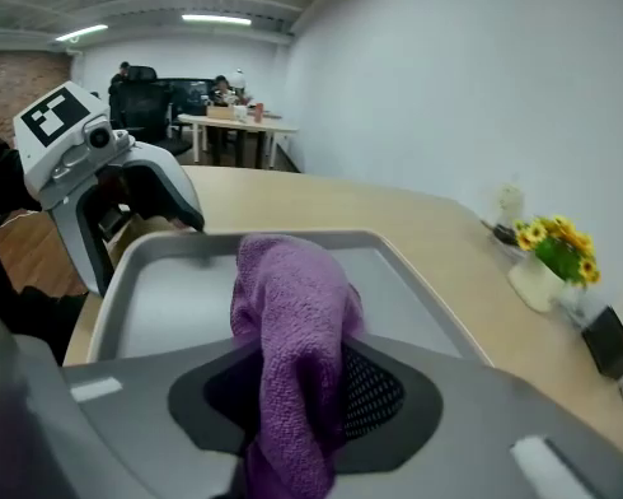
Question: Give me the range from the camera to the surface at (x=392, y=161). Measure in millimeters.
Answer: 1061 millimeters.

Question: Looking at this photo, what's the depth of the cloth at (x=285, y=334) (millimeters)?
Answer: 83 millimeters.

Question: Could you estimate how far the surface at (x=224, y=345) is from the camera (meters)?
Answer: 0.081 meters.

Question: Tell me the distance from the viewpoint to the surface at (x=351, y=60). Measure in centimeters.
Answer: 122.4 centimeters.

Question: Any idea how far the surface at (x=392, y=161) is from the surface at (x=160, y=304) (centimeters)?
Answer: 126.8 centimeters.

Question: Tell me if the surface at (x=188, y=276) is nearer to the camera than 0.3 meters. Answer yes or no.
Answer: Yes.

